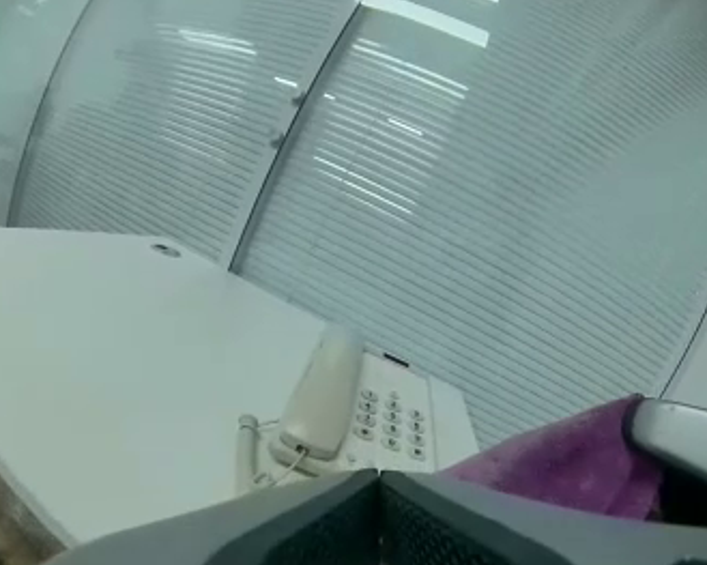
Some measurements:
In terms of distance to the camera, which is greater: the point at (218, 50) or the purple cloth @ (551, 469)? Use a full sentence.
Between the purple cloth @ (551, 469) and the point at (218, 50), the one that lies farther from the camera is the point at (218, 50).
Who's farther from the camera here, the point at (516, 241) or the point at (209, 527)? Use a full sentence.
Looking at the point at (516, 241) and the point at (209, 527), the one further back is the point at (516, 241).
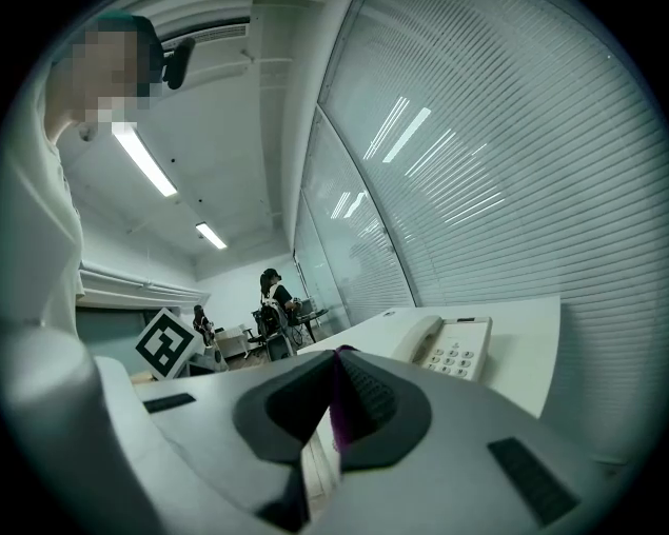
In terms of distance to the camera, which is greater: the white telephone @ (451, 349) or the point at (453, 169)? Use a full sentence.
Between the point at (453, 169) and the white telephone @ (451, 349), the one that lies farther from the camera is the point at (453, 169).
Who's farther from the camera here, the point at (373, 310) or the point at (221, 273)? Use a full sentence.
Looking at the point at (373, 310) and the point at (221, 273), the one further back is the point at (221, 273).
